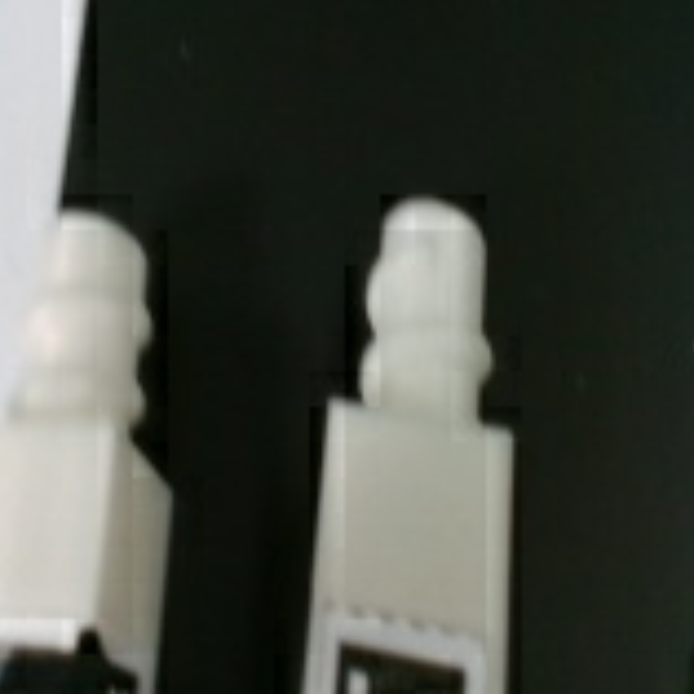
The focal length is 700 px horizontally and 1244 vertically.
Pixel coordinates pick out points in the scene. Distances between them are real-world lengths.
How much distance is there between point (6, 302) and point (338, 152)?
7.7cm

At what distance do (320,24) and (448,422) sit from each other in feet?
0.241

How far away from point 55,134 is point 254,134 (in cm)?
4.8

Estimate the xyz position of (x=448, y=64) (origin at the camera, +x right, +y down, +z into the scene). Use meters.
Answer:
(0.023, -0.036, 0.159)

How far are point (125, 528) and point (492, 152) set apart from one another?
0.288 ft

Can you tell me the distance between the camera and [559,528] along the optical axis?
0.136m

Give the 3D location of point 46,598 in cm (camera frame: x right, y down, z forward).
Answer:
(-4.8, 2.3, 11.3)

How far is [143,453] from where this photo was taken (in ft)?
0.486

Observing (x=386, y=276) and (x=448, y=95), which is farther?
(x=448, y=95)

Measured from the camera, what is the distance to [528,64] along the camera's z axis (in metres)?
0.156

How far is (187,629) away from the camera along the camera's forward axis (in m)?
0.140

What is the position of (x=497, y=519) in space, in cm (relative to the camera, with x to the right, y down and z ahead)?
(2.3, 1.5, 10.8)

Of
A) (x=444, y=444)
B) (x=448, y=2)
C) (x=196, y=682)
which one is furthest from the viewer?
(x=448, y=2)

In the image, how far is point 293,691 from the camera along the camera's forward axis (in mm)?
135

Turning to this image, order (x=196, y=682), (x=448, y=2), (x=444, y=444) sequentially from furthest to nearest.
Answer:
(x=448, y=2) > (x=196, y=682) > (x=444, y=444)

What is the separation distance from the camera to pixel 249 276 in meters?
0.153

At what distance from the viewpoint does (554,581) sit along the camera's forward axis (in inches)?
5.29

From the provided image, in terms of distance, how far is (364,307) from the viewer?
149 millimetres

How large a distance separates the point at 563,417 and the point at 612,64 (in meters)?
0.048

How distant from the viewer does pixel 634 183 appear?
148 mm

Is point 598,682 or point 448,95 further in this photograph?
point 448,95

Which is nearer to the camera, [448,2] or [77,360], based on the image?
[77,360]

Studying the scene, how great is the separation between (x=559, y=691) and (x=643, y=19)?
85 millimetres
